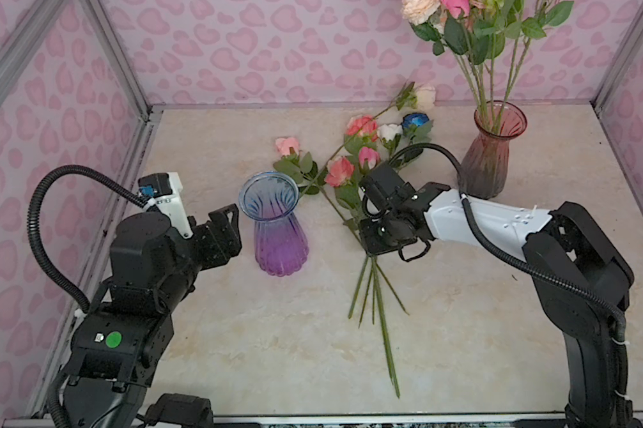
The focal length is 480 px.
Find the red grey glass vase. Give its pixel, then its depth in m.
(483, 165), 0.986 m
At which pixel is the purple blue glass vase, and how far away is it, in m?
(269, 198), 0.850 m
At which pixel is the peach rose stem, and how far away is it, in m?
(420, 2), 0.789 m
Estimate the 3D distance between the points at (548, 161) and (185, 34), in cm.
89.5
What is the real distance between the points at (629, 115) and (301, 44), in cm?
80.7
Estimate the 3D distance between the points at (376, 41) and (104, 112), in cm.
65.1
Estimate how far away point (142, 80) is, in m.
1.207
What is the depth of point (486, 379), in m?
0.818
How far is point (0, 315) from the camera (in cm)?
77.7
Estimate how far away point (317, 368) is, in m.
0.831
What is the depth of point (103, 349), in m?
0.472
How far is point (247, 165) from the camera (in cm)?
112.1
